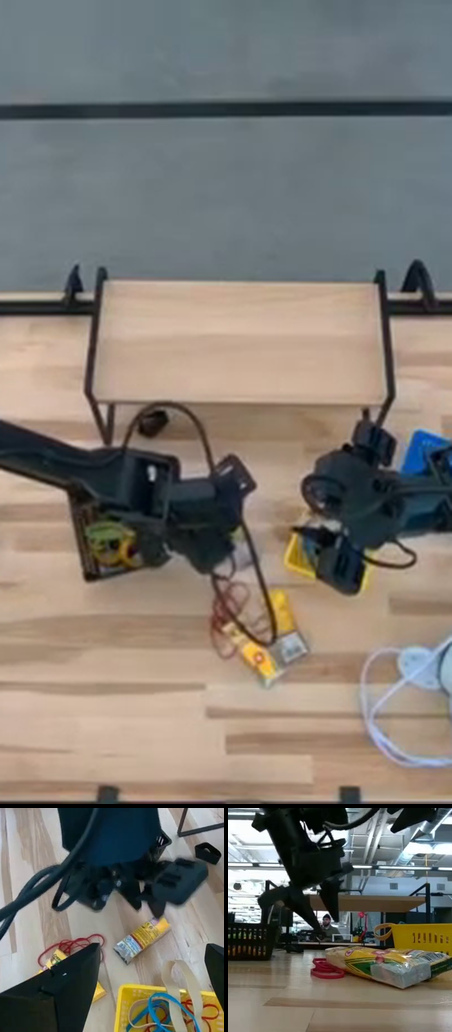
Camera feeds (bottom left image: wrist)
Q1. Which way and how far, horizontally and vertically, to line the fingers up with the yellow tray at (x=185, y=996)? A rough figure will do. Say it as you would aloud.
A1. six centimetres right, fourteen centimetres down

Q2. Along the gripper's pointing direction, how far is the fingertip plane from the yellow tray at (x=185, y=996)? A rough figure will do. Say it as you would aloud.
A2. thirteen centimetres

